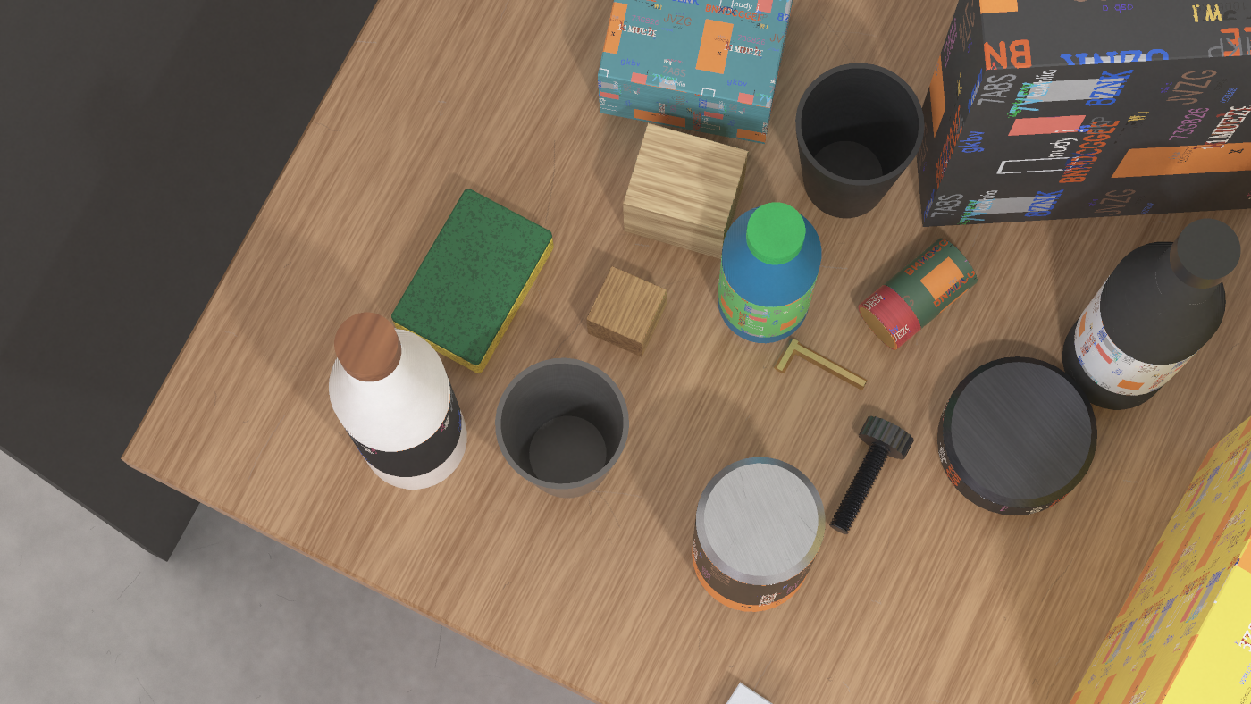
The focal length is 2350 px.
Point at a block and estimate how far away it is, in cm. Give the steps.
Location: (626, 311)
Edges: (612, 343), (641, 278)
Apparent span = sqrt((641 - 612)**2 + (343 - 278)**2) = 71 px
Actual span ~ 4.0 cm
Depth = focal length * actual span / apparent span = 2350 * 4.0 / 71 = 132.4 cm
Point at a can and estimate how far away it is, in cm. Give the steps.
Location: (1017, 436)
Edges: (960, 492), (1072, 379)
Apparent span = sqrt((1072 - 960)**2 + (492 - 379)**2) = 159 px
Actual span ~ 8.8 cm
Depth = focal length * actual span / apparent span = 2350 * 8.8 / 159 = 130.1 cm
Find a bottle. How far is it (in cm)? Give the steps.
Location: (396, 402)
Edges: (345, 429), (444, 369)
Apparent span = sqrt((444 - 345)**2 + (429 - 369)**2) = 116 px
Actual span ~ 5.8 cm
Depth = focal length * actual span / apparent span = 2350 * 5.8 / 116 = 117.5 cm
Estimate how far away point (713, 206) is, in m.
1.300
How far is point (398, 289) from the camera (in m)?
1.351
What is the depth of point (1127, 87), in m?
1.134
